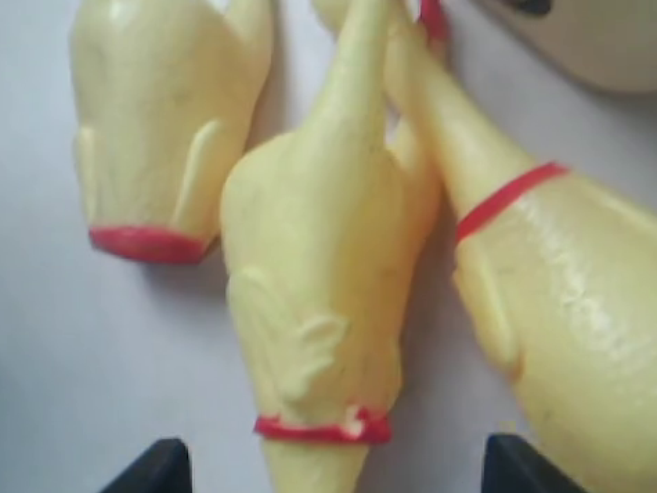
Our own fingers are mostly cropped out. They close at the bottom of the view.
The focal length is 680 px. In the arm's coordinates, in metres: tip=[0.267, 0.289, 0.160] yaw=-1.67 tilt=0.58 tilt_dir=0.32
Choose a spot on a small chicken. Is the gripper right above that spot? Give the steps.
Small chicken: pixel (170, 72)
Going straight down, the gripper lands at: (432, 447)
Offset right in the image ≈ -0.098 m
Offset up in the image ≈ 0.147 m
Image right, in the arm's axes = (cos(yaw), sin(yaw)) = (cos(-1.67), sin(-1.67)) = (-0.099, -0.995)
Image up, in the arm's axes = (-sin(yaw), cos(yaw)) = (0.995, -0.099)
Move = offset right × image right + offset up × image up = -0.098 × (-0.099, -0.995) + 0.147 × (0.995, -0.099) = (0.156, 0.083) m
Goal = tip + move = (0.267, 0.289) + (0.156, 0.083) = (0.423, 0.372) m
Distance to move = √(0.156² + 0.083²) = 0.177 m
Lined up (within 0.02 m)? 0.177 ≥ 0.02, so no
